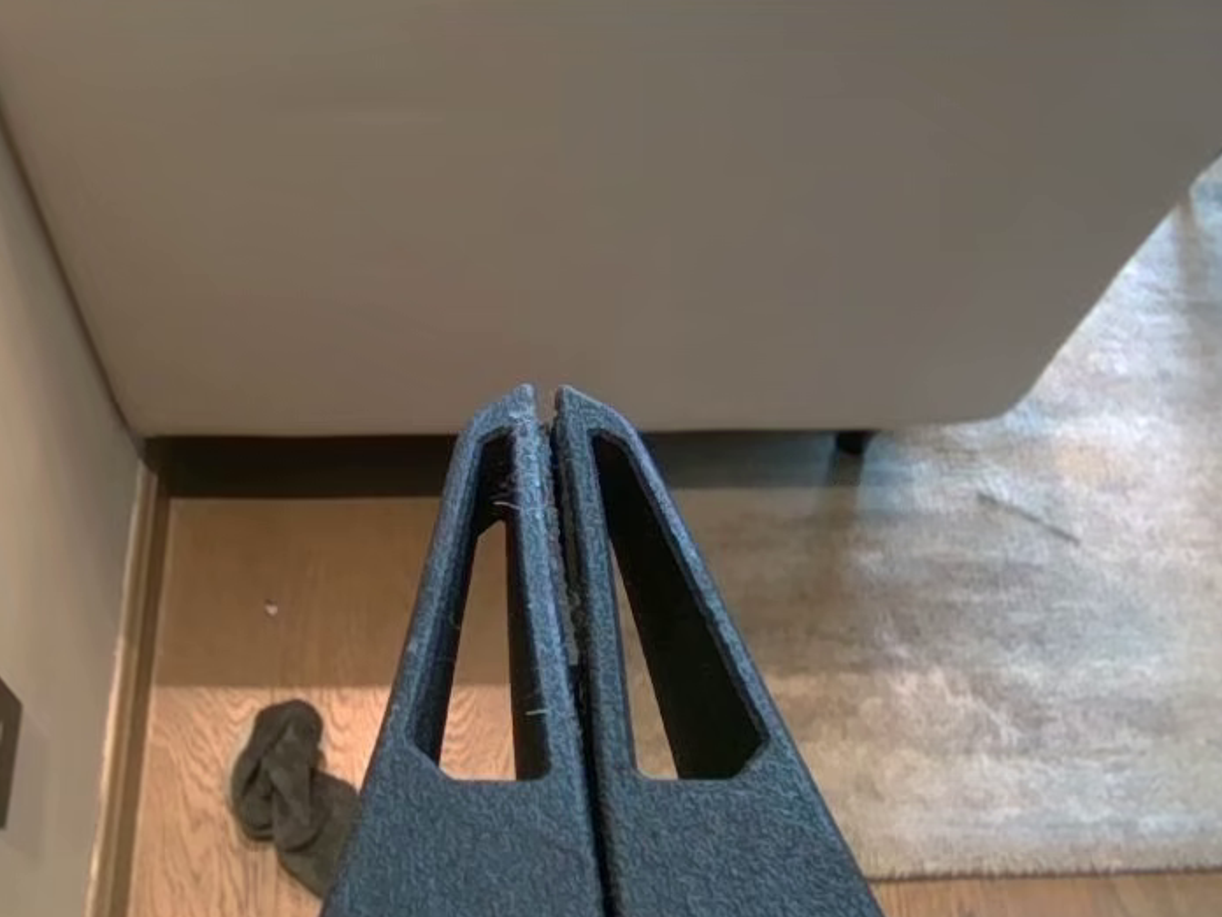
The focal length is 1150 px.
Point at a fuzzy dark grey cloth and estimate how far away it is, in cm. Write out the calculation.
Position in the image: (294, 803)
Endpoints: (241, 827), (338, 778)
Size in pixels = √((338 - 241)² + (827 - 778)²) = 109 px
Physical size ≈ 9.8 cm
Depth = focal length · physical size / size in pixels = 1150 · 9.8 / 109 = 103.4 cm
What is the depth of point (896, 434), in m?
1.269
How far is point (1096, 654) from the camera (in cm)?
114.3
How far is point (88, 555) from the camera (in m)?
0.953
